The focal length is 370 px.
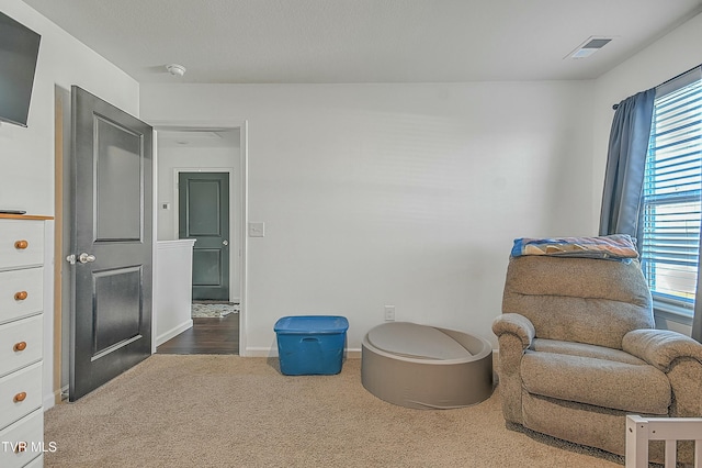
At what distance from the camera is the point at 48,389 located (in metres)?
2.28

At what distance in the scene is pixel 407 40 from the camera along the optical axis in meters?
2.48

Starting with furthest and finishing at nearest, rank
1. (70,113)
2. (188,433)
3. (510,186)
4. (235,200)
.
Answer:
(235,200), (510,186), (70,113), (188,433)

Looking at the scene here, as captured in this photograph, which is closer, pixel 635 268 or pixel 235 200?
pixel 635 268

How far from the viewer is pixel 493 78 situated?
3.13 m

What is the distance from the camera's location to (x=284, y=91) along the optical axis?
3240 millimetres

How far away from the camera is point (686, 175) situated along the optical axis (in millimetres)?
2334

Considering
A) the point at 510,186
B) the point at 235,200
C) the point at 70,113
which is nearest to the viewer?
the point at 70,113

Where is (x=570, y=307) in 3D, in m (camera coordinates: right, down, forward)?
(1.42, 0.47, 2.36)

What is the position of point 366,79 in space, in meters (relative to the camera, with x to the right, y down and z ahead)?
(0.14, -1.32, 3.15)

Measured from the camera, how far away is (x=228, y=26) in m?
2.32

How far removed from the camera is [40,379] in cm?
164

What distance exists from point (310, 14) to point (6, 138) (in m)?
1.82

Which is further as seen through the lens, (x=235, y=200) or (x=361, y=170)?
(x=235, y=200)

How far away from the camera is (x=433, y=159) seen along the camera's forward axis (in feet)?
10.5

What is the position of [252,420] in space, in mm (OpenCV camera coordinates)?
(-575, 1088, 2143)

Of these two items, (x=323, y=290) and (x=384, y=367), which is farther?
(x=323, y=290)

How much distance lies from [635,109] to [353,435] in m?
2.88

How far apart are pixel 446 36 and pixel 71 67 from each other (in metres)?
2.52

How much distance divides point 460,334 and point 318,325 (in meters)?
1.13

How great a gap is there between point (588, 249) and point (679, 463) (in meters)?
1.20

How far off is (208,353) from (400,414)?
6.44 ft

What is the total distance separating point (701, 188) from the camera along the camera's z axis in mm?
2207
